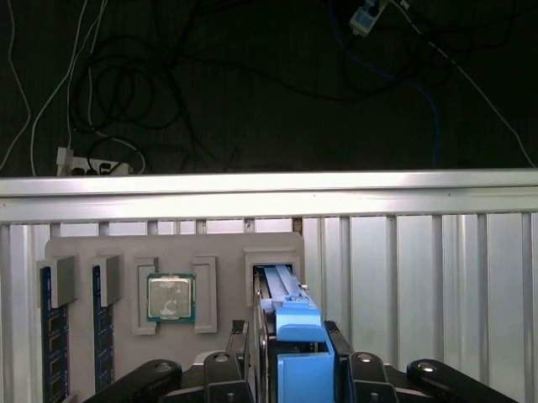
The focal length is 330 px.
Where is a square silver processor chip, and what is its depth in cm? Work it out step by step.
Location: (171, 302)
Edge pixels: (171, 274), (171, 320)
Span in the image = 320 - 274 = 46 px
Real span ~ 3.6 cm
Distance from the camera = focal length * real span / span in the image = 330 * 3.6 / 46 = 25.8 cm
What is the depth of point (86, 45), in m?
1.099
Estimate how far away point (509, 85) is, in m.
1.144
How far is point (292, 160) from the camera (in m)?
1.116
